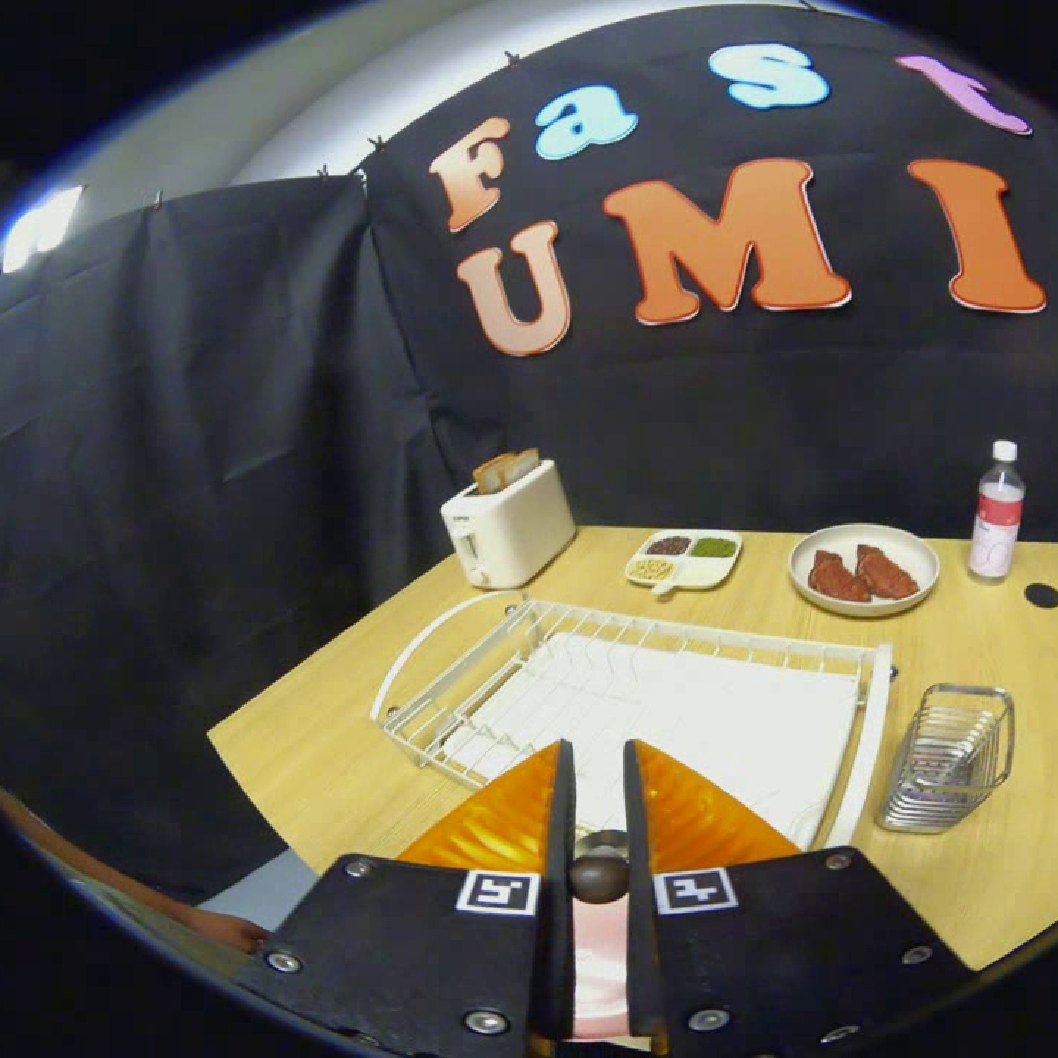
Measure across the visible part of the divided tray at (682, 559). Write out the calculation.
Physical span ≈ 15.7 cm
Edges: (628, 562), (735, 562)
Span in the image = 735 - 628 = 107 px
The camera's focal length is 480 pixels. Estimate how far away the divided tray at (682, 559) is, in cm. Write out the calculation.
Distance = focal length · physical span / span in the image = 480 · 15.7 / 107 = 70.4 cm
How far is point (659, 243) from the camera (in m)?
0.613
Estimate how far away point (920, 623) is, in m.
0.439
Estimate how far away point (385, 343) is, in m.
1.002
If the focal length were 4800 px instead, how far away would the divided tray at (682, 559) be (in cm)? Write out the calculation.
Distance = focal length · physical span / span in the image = 4800 · 15.7 / 107 = 704.3 cm
